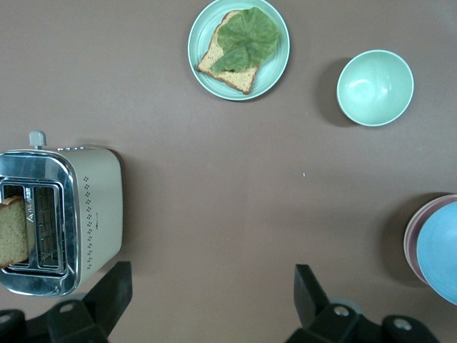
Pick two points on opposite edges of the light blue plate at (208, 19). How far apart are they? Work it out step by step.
Actual span ~ 19.8 cm
Edges: (188, 50), (289, 50)
Span in the image = 289 - 188 = 101 px
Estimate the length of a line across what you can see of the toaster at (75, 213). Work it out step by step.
Actual span ~ 17.5 cm
Edges: (25, 213), (122, 213)
Span in the image = 122 - 25 = 97 px
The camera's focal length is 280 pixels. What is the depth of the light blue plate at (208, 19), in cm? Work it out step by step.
Distance from the camera = focal length * actual span / span in the image = 280 * 19.8 / 101 = 54.9 cm
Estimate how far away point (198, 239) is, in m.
0.616
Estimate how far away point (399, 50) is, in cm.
53.4
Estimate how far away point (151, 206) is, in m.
0.615
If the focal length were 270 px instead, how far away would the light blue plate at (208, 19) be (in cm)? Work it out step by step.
Distance from the camera = focal length * actual span / span in the image = 270 * 19.8 / 101 = 52.9 cm
